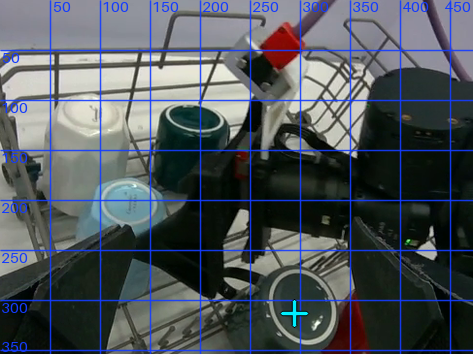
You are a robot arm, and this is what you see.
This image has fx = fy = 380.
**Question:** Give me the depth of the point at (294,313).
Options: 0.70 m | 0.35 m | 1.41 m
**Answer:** 0.35 m

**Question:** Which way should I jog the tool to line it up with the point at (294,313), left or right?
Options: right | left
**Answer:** right

